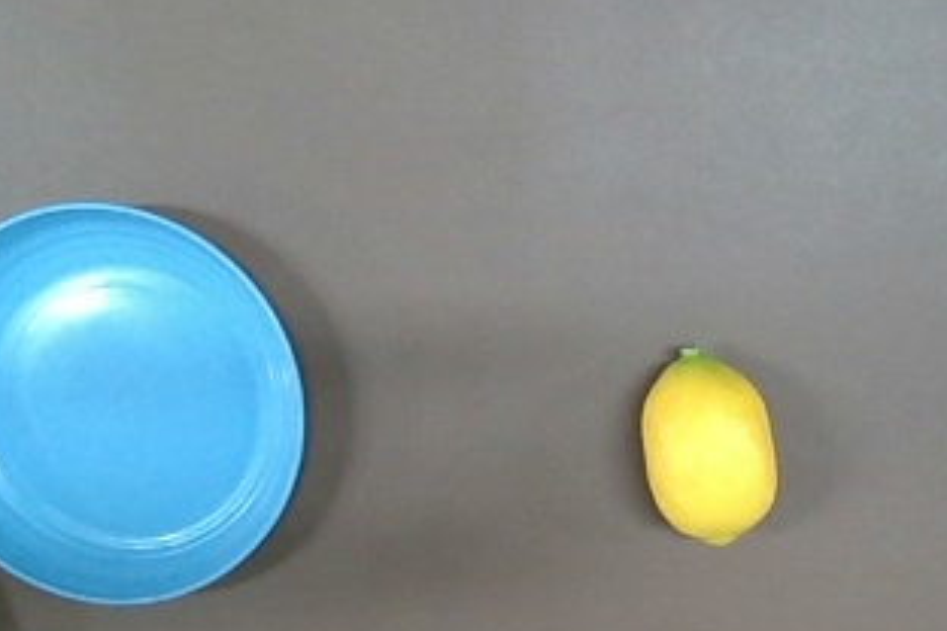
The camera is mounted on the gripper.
As a diptych made by cutting this image in two, which panel shows the lemon, left or right?
A: right
B: left
=> A
Would a computed width ratio of the blue plate at column 104, row 398 over the lemon below one be a mistake?
A: yes
B: no
=> A
The lemon would vanish from the frame earliest under a pan in which direction, right or left?
A: left
B: right
=> A
